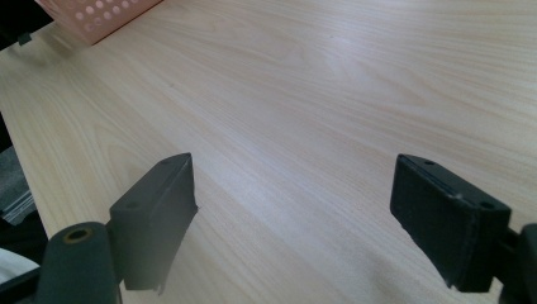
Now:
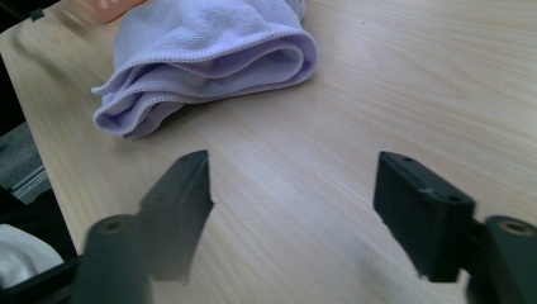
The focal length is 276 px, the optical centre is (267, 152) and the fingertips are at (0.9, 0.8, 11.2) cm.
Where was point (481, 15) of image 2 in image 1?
[436, 27]
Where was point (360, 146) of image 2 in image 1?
[326, 154]
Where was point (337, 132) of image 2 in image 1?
[305, 141]
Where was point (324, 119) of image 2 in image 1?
[294, 130]
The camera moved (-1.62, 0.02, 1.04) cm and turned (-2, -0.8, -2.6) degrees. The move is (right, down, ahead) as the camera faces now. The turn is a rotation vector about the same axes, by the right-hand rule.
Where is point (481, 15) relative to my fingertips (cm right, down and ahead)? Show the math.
Same point in image 1: (436, 27)
Lens distortion: small
Without the rotation = (436, 27) rotated by (2, 0.8, 2.6) degrees = (450, 22)
Shift in x = 450 − 481 = -31 px
Pixels from centre = 450 − 267 = 183 px
Depth = (focal length × move right − pixels from centre × move ahead) / shift = (276 × (-1.62) − 183 × 1.04) / (-31) = (-447.12 − 190.32) / (-31) = -637.44 / (-31) = 20.6 cm
Right of the camera ≈ 16.2 cm
Down from the camera ≈ -10.4 cm
From the fingertips = (right, down, depth) − fingertips = (16.2, -10.4, 20.6) − (0.9, 0.8, 11.2) = (15.3, -11.2, 9.4) cm
Is that point where the fingertips would close? no
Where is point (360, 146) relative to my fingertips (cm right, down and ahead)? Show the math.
Same point in image 1: (326, 154)
Lens distortion: small
Without the rotation = (326, 154) rotated by (2, 0.8, 2.6) degrees = (330, 147)
Shift in x = 330 − 360 = -30 px
Pixels from centre = 330 − 267 = 63 px
Depth = (focal length × move right − pixels from centre × move ahead) / shift = (276 × (-1.62) − 63 × 1.04) / (-30) = (-447.12 − 65.52) / (-30) = -512.64 / (-30) = 17.1 cm
Right of the camera = (x − centre x) × depth / focal length = (360 − 267) × 17.1 / 276 = 5.8 cm
Down from the camera = (y − centre y) × depth / focal length = (146 − 152) × 17.1 / 276 = -0.4 cm
From the fingertips = (right, down, depth) − fingertips = (5.8, -0.4, 17.1) − (0.9, 0.8, 11.2) = (4.9, -1.2, 5.9) cm
Is that point where the fingertips would close? no
